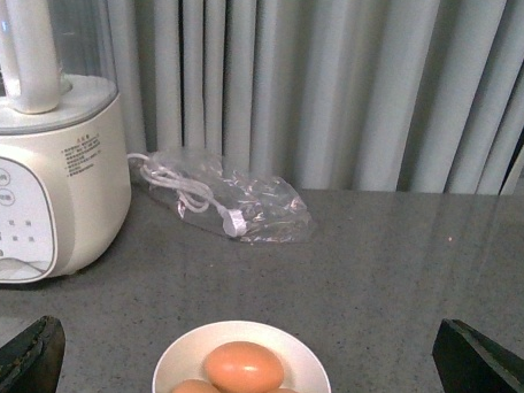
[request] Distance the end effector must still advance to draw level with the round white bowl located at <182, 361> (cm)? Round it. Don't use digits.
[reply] Seventeen centimetres
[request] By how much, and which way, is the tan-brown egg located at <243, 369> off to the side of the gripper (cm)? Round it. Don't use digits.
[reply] Right two centimetres
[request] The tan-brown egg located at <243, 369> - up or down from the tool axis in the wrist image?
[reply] Down
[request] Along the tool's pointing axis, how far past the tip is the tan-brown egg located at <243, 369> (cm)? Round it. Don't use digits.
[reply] Fifteen centimetres
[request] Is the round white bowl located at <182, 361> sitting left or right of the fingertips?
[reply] Left
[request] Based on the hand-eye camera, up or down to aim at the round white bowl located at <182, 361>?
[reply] Down
